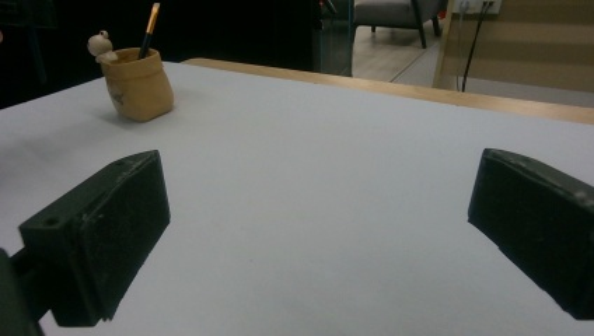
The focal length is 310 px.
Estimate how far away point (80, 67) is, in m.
1.050
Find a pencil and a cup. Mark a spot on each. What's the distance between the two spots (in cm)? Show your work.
Pencil: pixel (143, 52), depth ≈ 40.0 cm
Cup: pixel (139, 87), depth ≈ 37.6 cm
Offset across the image ≈ 5.3 cm
Depth offset = 40.0 - 37.6 = 2.4 cm
Straight-line distance = sqrt(offset across the image^2 + depth offset^2) = sqrt(5.3^2 + 2.4^2) = 5.8 cm
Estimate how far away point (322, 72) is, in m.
1.766
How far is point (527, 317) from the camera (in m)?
0.159
